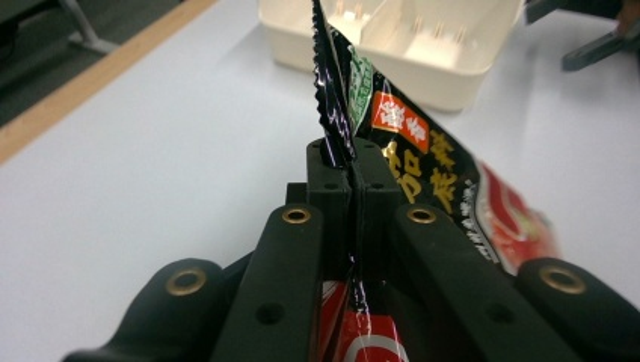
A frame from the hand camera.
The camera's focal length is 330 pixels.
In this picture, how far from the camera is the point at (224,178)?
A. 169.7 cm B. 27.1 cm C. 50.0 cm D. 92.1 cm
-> B
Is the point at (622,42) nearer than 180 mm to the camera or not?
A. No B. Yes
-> A
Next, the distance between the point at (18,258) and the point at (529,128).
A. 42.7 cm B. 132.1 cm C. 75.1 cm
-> A
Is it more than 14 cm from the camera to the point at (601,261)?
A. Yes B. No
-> A
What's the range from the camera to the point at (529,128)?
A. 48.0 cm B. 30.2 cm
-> B
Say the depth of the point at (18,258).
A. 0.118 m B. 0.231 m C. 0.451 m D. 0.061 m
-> B
